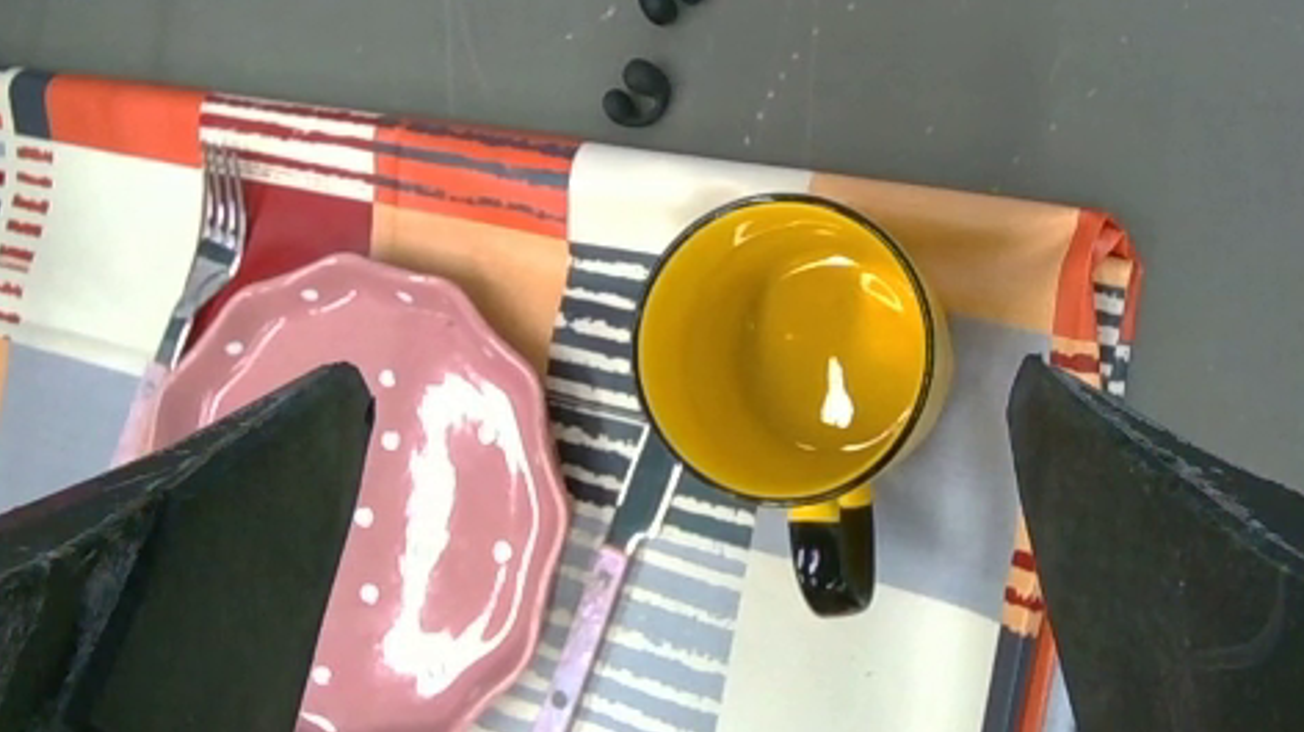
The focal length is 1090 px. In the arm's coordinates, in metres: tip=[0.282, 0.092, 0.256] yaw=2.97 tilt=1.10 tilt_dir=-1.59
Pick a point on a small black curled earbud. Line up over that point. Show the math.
Small black curled earbud: at (639, 103)
Where the gripper would land: (899, 432)
Offset right in the image ~ -0.098 m
Offset up in the image ~ 0.128 m
Image right, in the arm's axes = (cos(yaw), sin(yaw)) = (cos(2.97), sin(2.97)) = (-0.985, 0.171)
Image up, in the arm's axes = (-sin(yaw), cos(yaw)) = (-0.171, -0.985)
Move = offset right * image right + offset up * image up = -0.098 * (-0.985, 0.171) + 0.128 * (-0.171, -0.985) = (0.075, -0.143) m
Goal = tip + move = (0.282, 0.092) + (0.075, -0.143) = (0.357, -0.051) m
Distance to move = sqrt(0.075**2 + (-0.143)**2) = 0.161 m
Already lined up (within 0.02 m)? 0.161 >= 0.02, so no
